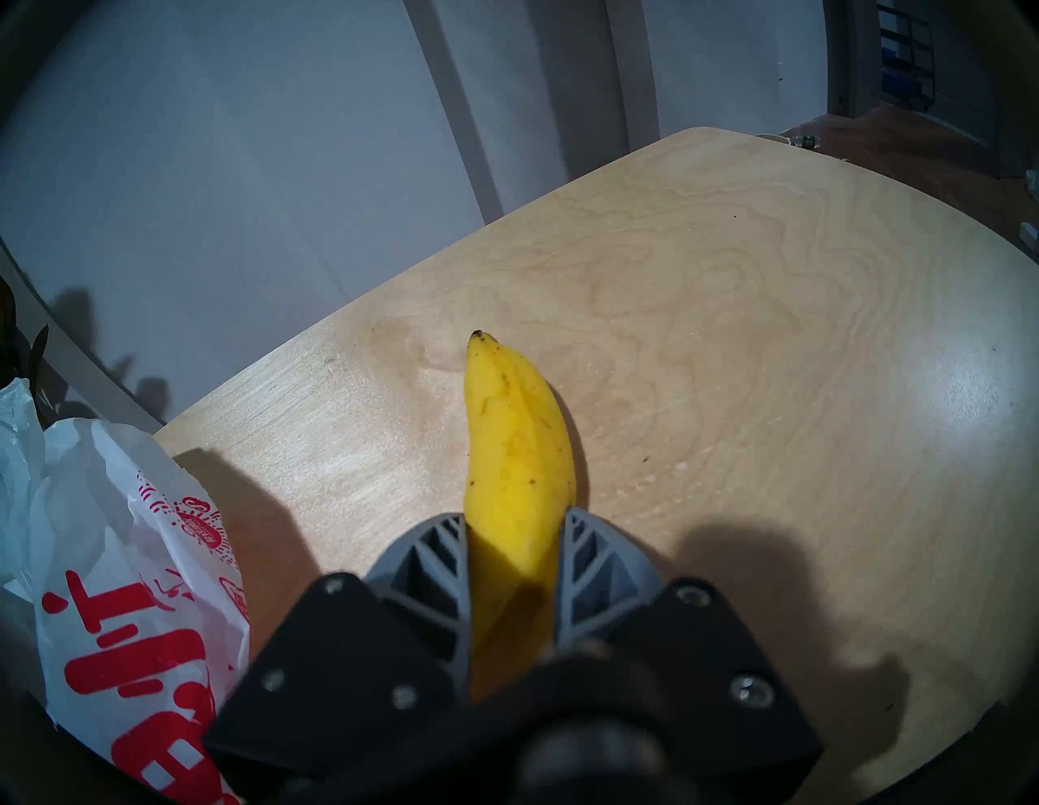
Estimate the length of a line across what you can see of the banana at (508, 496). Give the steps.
Real span ≈ 3.3 cm
Opposite edges: (464, 496), (575, 496)
Apparent span = 575 − 464 = 111 px
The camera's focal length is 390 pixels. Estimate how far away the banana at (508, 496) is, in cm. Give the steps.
Distance from the camera = focal length × real span ÷ apparent span = 390 × 3.3 ÷ 111 = 11.6 cm
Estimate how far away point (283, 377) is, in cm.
24.1
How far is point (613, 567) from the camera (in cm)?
8.8
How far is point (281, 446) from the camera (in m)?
0.200
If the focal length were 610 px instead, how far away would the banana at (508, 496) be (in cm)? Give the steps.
Distance from the camera = focal length × real span ÷ apparent span = 610 × 3.3 ÷ 111 = 18.1 cm
